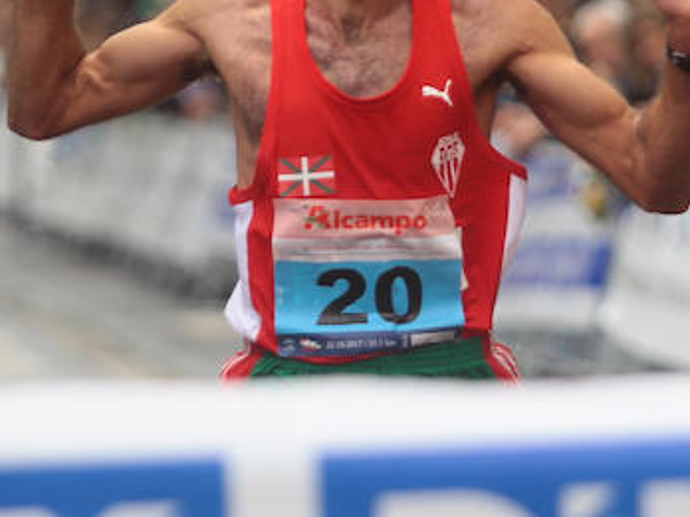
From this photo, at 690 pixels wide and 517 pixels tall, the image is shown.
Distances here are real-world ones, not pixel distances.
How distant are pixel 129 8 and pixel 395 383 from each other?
129 ft

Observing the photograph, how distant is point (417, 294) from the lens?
403 inches

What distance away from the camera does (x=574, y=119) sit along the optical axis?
10071mm

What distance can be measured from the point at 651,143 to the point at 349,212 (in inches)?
25.7

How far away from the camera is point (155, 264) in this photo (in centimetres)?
3931

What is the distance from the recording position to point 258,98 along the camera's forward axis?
401 inches

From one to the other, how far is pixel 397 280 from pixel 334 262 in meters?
0.10

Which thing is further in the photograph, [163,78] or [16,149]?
[16,149]

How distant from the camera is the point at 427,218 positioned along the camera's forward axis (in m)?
10.2

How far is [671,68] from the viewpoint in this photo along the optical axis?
9.59m

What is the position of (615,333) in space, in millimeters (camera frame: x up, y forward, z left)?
(-289, 24981, -1038)

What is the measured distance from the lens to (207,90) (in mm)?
37613

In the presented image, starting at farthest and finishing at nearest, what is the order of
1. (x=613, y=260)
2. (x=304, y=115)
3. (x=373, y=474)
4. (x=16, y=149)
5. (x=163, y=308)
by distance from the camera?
(x=16, y=149) → (x=163, y=308) → (x=613, y=260) → (x=304, y=115) → (x=373, y=474)

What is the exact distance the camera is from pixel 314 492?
21.5ft

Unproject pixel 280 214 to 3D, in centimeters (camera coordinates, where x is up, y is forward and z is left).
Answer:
(7, 1018, 10)

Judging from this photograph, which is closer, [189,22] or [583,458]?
[583,458]

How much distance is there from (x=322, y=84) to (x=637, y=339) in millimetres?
14508

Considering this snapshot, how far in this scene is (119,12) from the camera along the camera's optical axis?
145 feet

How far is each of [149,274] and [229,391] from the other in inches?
1306

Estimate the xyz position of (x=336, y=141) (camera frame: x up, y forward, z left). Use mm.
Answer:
(181, 10046, 14)

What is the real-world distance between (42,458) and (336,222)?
3645 mm

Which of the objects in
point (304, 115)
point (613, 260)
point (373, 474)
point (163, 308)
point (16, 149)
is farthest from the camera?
point (16, 149)

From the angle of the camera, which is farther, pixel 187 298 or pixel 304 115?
pixel 187 298
